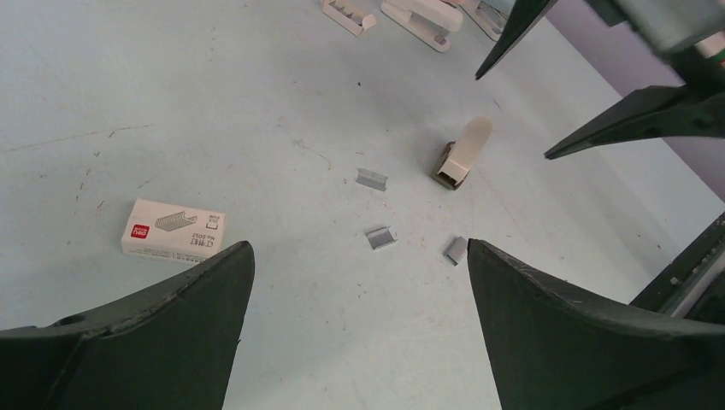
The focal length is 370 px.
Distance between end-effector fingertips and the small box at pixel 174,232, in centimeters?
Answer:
Around 13.9 centimeters to the small box at pixel 174,232.
